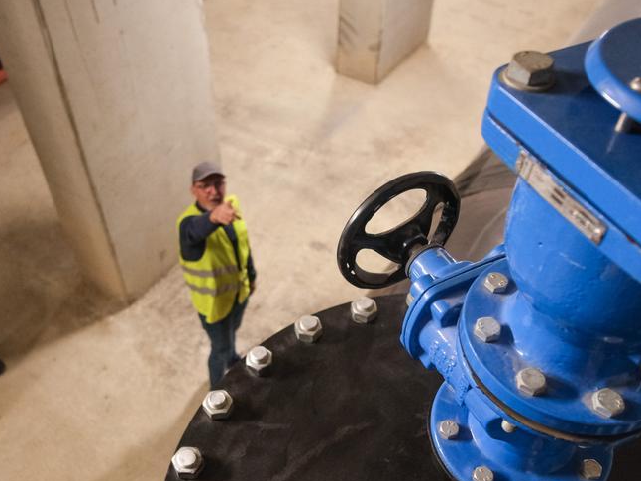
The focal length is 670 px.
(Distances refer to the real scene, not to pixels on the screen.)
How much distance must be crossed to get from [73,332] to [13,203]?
1.04m

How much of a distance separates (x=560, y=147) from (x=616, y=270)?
0.36 feet

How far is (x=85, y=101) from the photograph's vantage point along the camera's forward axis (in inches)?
92.5

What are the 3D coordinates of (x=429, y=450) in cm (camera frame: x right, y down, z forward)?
(16, 32, 100)

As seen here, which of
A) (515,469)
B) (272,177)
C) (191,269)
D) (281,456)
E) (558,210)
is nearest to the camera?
(558,210)

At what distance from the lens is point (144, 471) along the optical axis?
2.51 metres

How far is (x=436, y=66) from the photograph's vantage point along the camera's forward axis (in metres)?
4.53

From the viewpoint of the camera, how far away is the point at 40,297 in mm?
3135

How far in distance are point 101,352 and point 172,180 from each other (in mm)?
829

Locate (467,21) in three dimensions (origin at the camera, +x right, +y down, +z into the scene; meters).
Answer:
(1.03, -1.54, 4.95)

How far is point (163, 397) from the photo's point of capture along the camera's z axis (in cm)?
275

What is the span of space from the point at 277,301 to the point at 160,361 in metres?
0.60

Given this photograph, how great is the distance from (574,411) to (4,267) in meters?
3.19

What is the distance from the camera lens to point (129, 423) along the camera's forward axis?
2.66 m

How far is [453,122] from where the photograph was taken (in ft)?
13.4

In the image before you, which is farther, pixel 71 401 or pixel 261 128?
pixel 261 128

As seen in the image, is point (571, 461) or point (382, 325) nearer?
point (571, 461)

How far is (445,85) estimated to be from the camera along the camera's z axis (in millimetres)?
4370

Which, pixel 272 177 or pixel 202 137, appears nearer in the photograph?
pixel 202 137

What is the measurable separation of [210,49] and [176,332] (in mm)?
2433

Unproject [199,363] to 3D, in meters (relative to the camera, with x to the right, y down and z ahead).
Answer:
(-0.53, 0.54, 2.88)

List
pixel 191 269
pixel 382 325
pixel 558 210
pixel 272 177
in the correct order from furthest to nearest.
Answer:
pixel 272 177 → pixel 191 269 → pixel 382 325 → pixel 558 210

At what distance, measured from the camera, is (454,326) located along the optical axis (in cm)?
81
